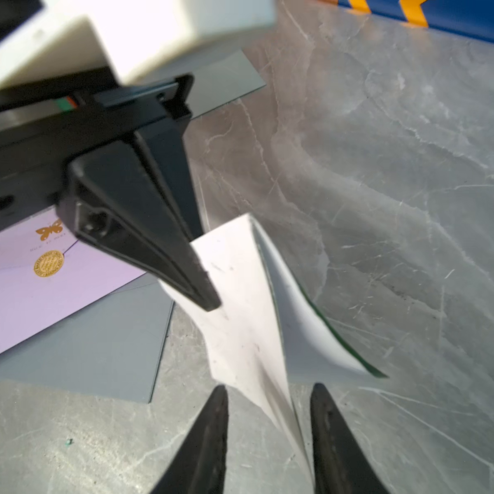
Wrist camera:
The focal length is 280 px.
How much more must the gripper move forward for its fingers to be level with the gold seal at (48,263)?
Roughly 15 cm

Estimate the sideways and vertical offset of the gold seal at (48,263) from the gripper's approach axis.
Left by 20 cm and down by 4 cm

